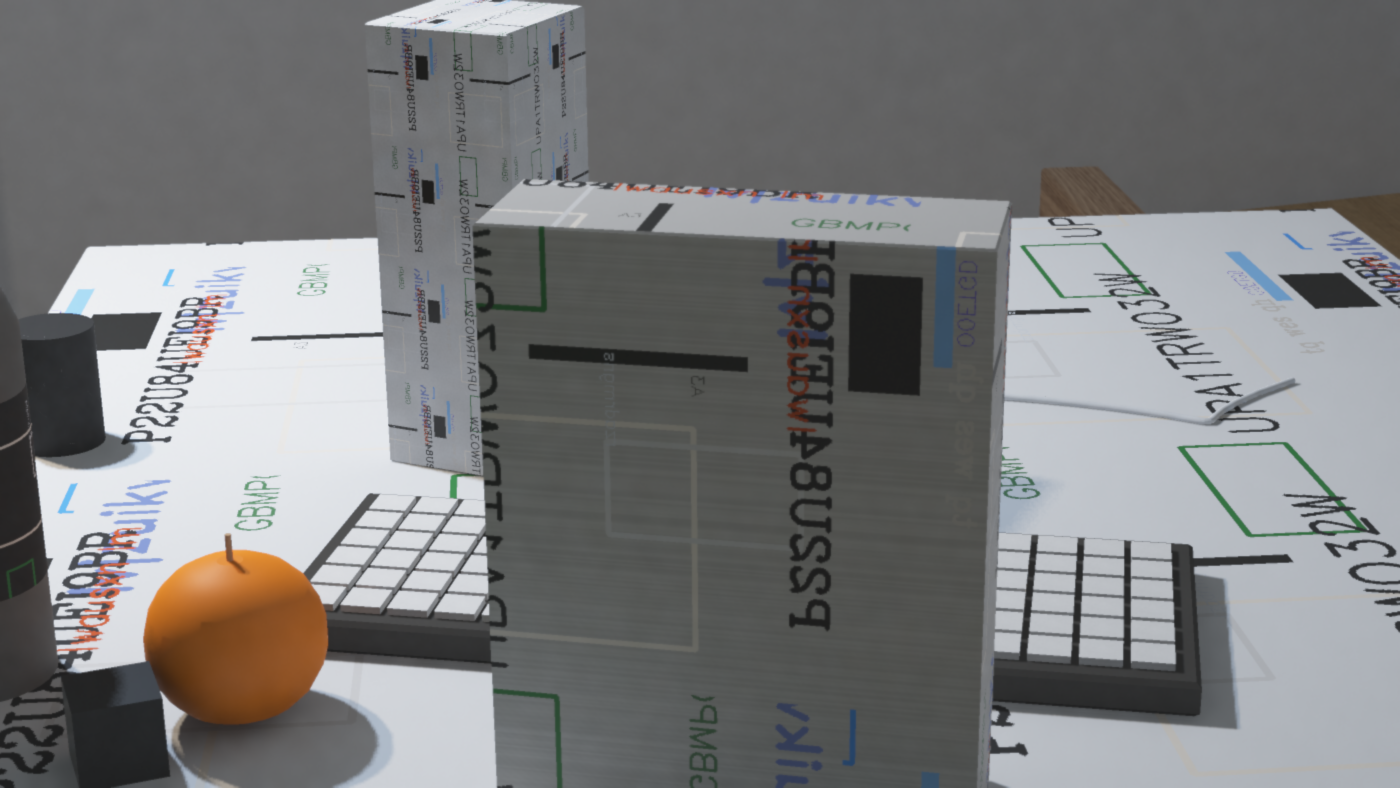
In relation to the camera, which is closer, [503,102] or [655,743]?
[655,743]

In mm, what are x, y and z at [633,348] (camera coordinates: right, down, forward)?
(-21, -14, 702)

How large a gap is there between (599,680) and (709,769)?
47mm

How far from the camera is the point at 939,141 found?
458.9 centimetres

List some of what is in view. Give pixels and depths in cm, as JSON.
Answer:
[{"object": "box", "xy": [441, 171], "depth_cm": 101.3}]

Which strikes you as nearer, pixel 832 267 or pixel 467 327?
pixel 832 267

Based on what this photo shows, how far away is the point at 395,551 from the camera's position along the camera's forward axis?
0.936m

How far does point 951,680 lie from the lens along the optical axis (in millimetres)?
717

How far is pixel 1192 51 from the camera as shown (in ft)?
15.466

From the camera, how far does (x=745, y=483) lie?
709 millimetres

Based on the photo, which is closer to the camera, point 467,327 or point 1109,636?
point 1109,636

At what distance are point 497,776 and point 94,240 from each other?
350.7cm

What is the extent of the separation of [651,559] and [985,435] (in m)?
0.116

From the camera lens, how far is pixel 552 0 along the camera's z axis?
13.878 ft

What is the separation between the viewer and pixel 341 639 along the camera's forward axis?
882 mm

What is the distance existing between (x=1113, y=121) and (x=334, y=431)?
3783mm

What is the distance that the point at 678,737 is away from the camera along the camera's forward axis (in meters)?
0.745

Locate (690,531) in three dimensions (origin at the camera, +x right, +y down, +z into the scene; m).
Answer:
(-0.003, 0.043, 0.719)
